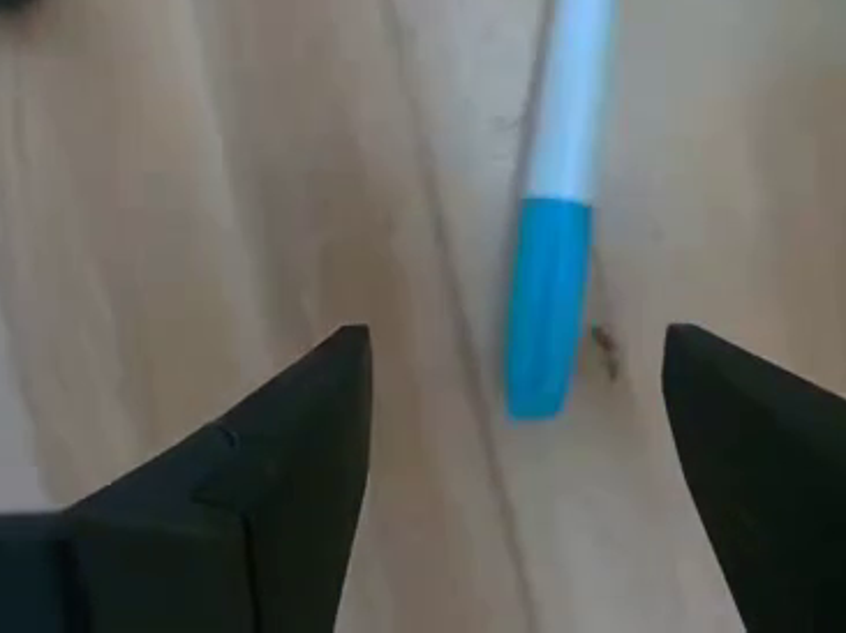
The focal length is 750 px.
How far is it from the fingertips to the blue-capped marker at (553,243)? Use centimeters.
2.1
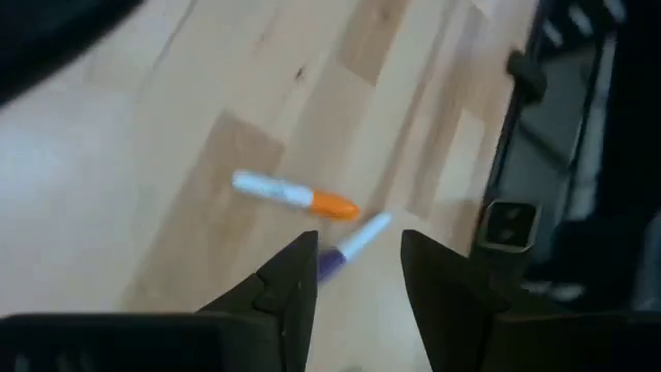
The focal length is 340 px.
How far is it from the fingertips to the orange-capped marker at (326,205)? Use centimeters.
11.6
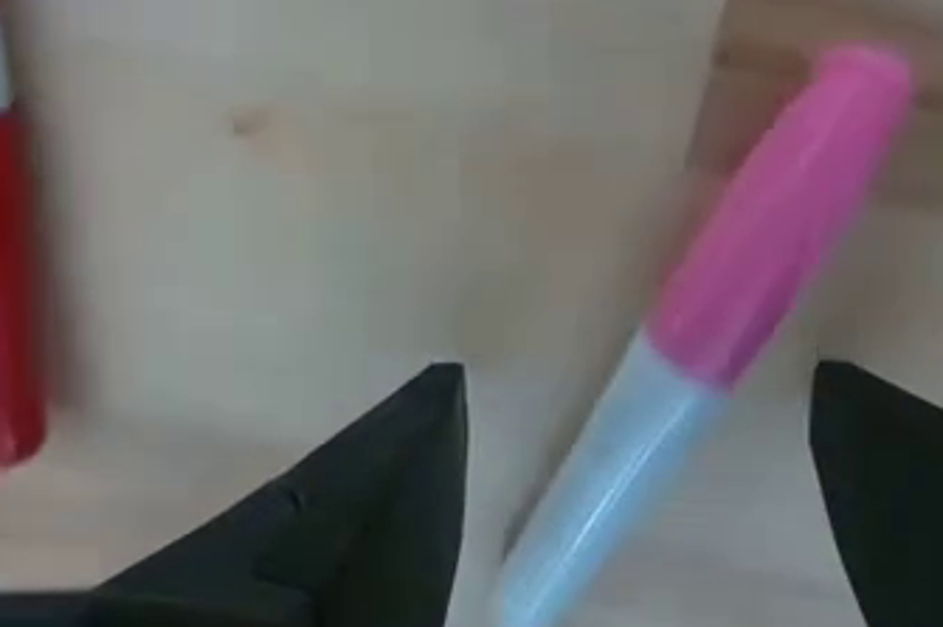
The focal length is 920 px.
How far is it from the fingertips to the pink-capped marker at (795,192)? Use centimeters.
3.3
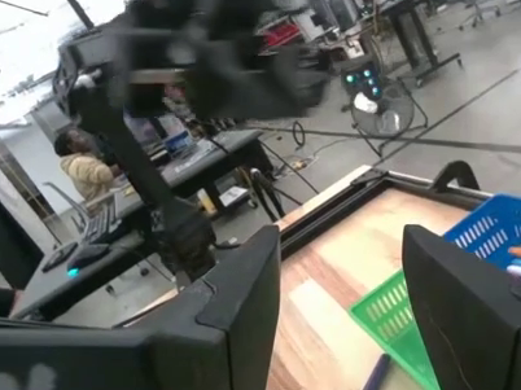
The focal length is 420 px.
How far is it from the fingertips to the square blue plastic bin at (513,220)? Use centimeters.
44.1
